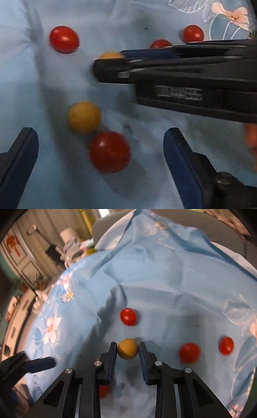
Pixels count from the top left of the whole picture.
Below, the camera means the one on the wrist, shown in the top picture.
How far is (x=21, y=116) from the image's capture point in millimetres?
152

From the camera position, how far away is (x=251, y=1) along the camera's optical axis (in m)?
0.09

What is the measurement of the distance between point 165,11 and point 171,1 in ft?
0.06

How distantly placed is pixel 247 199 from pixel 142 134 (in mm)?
143

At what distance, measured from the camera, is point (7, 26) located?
17.4 cm

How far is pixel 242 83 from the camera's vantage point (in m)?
0.08

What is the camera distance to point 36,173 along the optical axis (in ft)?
0.48

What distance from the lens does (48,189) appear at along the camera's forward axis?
14.8 centimetres

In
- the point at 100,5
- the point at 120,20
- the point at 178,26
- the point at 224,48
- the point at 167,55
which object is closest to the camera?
the point at 224,48

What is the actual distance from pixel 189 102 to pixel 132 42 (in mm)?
177

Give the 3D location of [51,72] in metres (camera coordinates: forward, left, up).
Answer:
(0.202, 0.070, 0.029)

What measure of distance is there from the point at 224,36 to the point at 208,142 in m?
0.16

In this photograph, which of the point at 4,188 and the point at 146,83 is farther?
the point at 146,83

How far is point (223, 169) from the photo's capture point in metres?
0.21

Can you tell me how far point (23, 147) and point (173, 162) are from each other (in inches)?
2.63

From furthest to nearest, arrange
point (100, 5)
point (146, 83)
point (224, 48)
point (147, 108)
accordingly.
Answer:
point (100, 5) > point (147, 108) > point (224, 48) > point (146, 83)

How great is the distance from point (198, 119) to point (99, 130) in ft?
0.34

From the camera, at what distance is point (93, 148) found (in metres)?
0.16

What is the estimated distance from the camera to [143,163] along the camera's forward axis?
0.19 metres

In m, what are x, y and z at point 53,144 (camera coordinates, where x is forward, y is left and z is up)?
(0.146, 0.048, -0.027)

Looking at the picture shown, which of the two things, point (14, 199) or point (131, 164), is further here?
point (131, 164)

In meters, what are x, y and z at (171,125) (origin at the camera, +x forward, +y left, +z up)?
(0.219, -0.040, -0.020)

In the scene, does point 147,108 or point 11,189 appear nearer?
point 11,189
